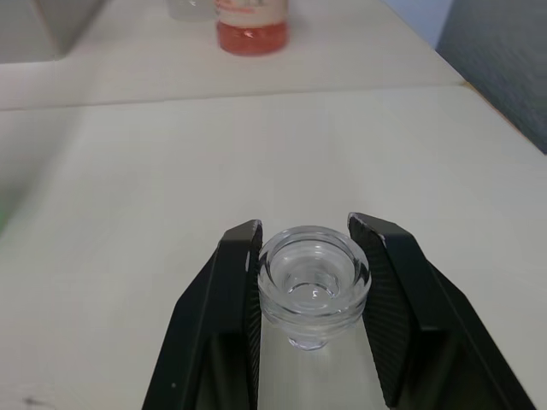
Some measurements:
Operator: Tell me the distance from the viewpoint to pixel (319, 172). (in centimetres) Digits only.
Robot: 18.2
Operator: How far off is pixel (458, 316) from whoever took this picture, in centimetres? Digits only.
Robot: 6.1
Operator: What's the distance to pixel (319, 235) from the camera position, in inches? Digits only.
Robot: 3.6
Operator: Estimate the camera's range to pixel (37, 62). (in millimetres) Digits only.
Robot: 278
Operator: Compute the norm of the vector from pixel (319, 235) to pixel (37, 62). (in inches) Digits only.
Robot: 12.2
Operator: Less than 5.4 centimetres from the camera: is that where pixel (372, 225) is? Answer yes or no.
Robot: No
